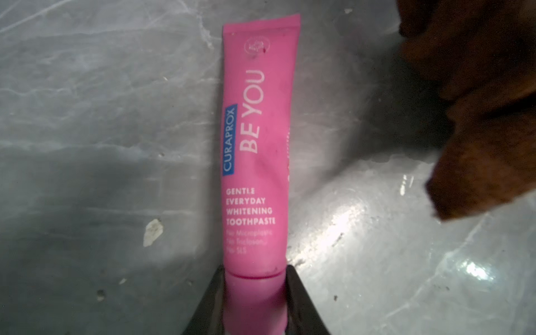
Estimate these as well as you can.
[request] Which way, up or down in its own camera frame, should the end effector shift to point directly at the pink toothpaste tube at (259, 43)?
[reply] Up, as the camera sees it.
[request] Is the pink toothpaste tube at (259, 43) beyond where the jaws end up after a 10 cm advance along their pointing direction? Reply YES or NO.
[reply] NO
